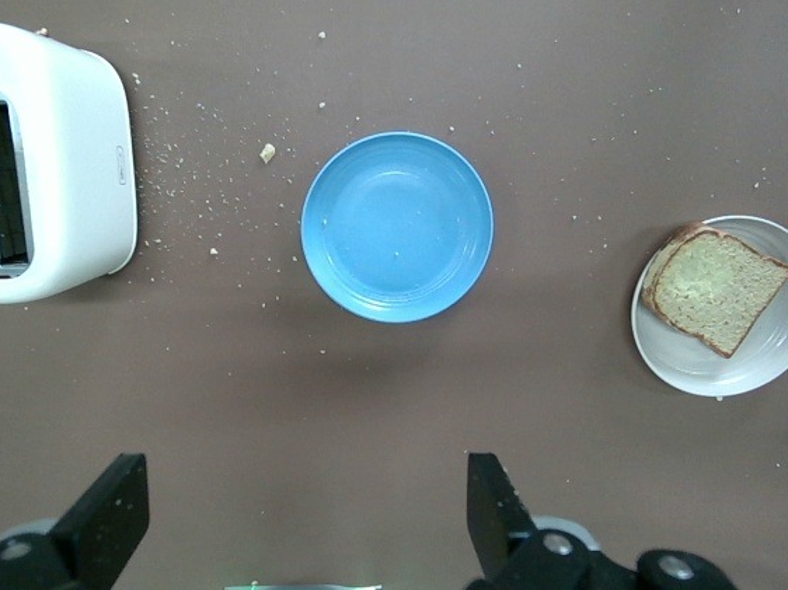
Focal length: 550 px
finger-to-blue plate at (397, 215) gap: 43.1 cm.
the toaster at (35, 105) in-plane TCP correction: Left 22.8 cm; up 15.8 cm.
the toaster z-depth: 41.5 cm.
